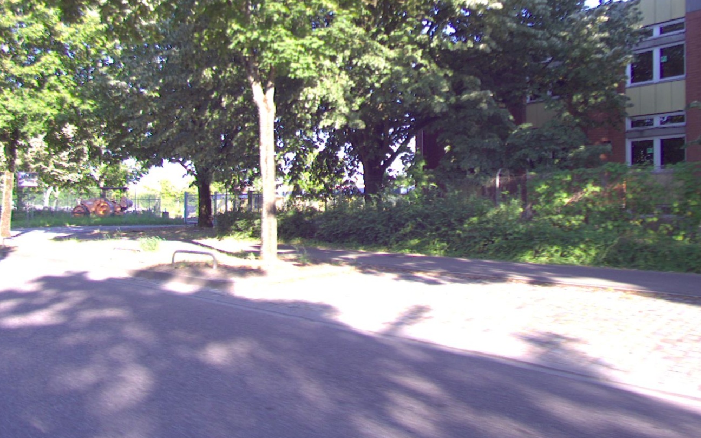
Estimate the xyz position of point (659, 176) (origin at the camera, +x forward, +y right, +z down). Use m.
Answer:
(12.46, 7.23, -0.96)

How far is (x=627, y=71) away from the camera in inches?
647

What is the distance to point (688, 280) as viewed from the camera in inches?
371

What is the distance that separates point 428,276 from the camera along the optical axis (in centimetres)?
1095

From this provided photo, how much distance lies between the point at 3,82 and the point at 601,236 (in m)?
23.6

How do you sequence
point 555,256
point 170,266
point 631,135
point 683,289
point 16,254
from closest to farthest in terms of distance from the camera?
point 683,289, point 170,266, point 555,256, point 16,254, point 631,135

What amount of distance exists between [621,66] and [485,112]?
427 cm

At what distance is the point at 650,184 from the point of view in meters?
12.5

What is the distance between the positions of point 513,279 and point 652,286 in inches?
91.3

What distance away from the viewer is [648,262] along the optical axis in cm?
1107

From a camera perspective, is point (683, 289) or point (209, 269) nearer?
point (683, 289)

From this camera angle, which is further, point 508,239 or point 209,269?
point 508,239

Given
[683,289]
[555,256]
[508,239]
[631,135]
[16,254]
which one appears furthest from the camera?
[631,135]

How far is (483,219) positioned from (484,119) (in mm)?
5131

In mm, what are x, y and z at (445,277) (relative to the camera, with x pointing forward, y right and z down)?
(10941, 1923, 1138)

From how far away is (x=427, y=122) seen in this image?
68.4ft

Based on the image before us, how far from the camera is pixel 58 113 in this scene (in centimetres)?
1986

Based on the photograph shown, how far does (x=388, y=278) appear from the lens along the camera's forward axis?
10.7 meters

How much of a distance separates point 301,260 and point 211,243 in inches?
332

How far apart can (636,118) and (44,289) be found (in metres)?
22.1

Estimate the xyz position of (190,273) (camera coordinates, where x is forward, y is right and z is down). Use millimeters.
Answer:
(10658, -3111, 1017)

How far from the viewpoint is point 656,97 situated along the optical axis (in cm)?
2153
